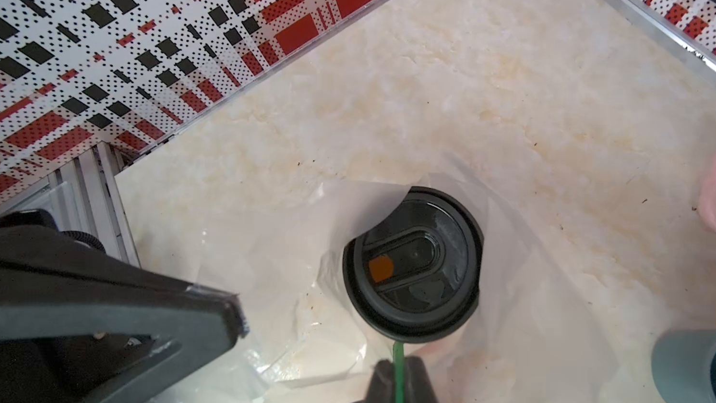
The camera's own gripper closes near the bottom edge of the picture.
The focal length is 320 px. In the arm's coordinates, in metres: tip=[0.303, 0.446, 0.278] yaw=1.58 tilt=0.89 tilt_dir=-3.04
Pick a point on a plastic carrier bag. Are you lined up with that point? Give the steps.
Plastic carrier bag: at (535, 315)
Where the gripper would land if it went straight down: (397, 388)
Offset right in the picture ≈ 0.115 m
Offset up in the picture ≈ 0.049 m
Picture right, in the arm's axes = (cos(yaw), sin(yaw)) = (cos(1.58), sin(1.58)) = (-0.009, 1.000)
Picture up, in the arm's axes = (-sin(yaw), cos(yaw)) = (-1.000, -0.009)
Move = offset right × picture right + offset up × picture up = 0.115 × (-0.009, 1.000) + 0.049 × (-1.000, -0.009) = (-0.050, 0.115) m
New position = tip + move = (0.303, 0.446) + (-0.050, 0.115) = (0.253, 0.561) m
Length of the move = √((-0.050)² + 0.115²) = 0.125 m
Lined up (within 0.02 m)? 0.125 ≥ 0.02, so no
